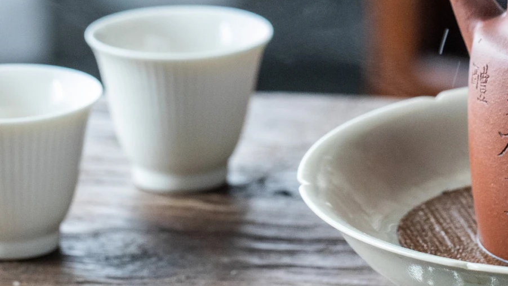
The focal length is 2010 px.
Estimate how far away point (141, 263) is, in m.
0.63
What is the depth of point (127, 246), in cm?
64.1
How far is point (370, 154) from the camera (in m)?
0.64
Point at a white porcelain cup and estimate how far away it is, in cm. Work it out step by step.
Pixel: (179, 89)
Edges: (173, 191), (183, 7)
Apparent size = sqrt((183 - 173)^2 + (191 - 7)^2) = 184 px
Actual size ≈ 6.2 cm
Depth = focal length * actual size / apparent size = 2010 * 6.2 / 184 = 67.7 cm
